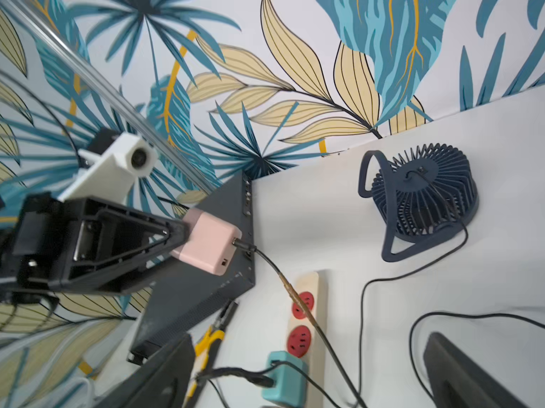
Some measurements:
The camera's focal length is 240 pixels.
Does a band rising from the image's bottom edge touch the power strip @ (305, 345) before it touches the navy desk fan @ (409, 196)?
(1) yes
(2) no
1
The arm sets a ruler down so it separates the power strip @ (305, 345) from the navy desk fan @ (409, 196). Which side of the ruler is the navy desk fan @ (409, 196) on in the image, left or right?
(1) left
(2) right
2
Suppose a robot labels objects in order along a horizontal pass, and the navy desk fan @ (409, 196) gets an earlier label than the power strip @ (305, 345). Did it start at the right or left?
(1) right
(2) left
1
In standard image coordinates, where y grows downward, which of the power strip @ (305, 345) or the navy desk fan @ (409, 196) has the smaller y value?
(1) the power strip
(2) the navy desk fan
2
